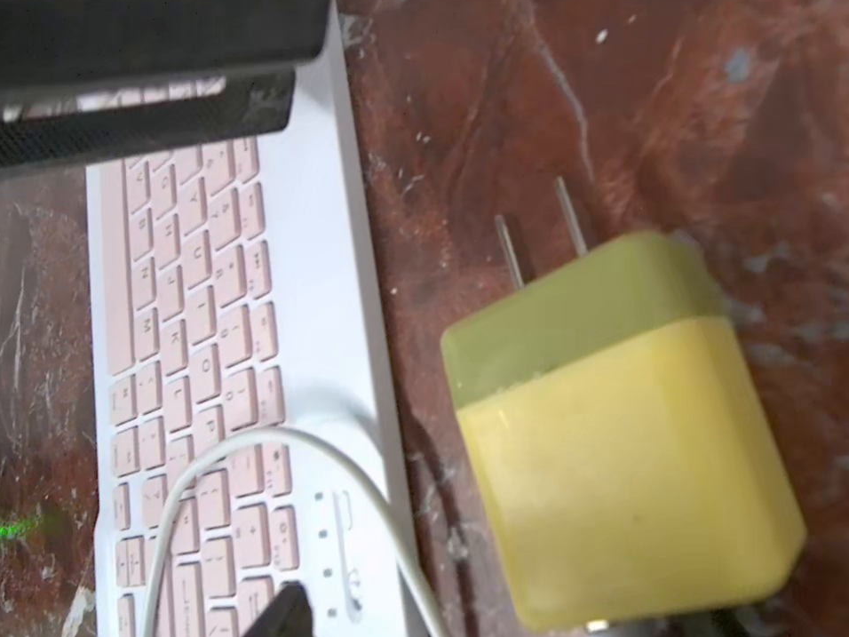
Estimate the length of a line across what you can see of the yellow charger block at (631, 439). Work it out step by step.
Actual size ≈ 4.1 cm
Edge pixels: (482, 493), (756, 394)
Size in pixels = √((756 - 482)² + (493 - 394)²) = 291 px
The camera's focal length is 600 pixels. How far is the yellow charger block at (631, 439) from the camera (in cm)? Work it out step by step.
Depth = focal length × actual size / size in pixels = 600 × 4.1 / 291 = 8.5 cm
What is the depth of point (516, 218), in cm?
12.4
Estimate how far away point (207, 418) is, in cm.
17.6
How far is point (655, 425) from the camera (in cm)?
7.7
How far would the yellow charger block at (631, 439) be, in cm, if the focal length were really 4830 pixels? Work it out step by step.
Depth = focal length × actual size / size in pixels = 4830 × 4.1 / 291 = 68.1 cm
